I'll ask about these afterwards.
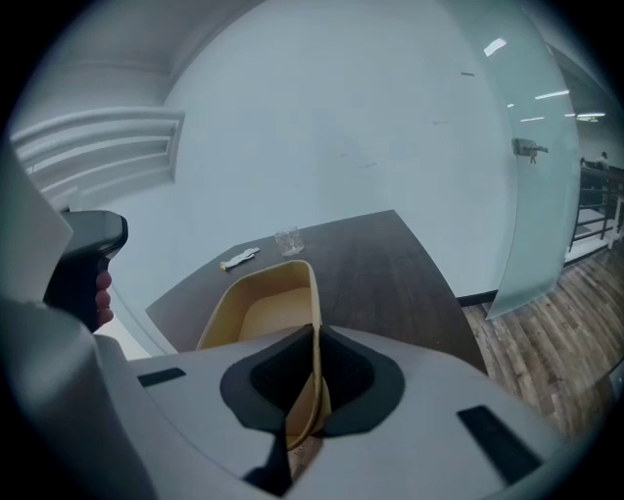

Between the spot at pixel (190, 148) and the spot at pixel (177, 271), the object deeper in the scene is the spot at pixel (177, 271).
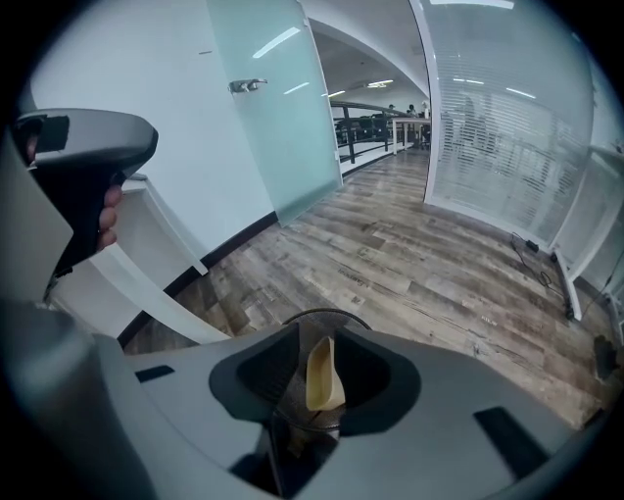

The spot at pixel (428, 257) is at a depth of 27.2in.
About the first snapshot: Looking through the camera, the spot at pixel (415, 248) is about 13.6in away.
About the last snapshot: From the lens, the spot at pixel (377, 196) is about 53.4in away.
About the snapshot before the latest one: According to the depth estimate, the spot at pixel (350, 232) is 24.2in from the camera.
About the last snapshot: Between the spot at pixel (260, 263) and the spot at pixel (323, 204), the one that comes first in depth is the spot at pixel (260, 263).
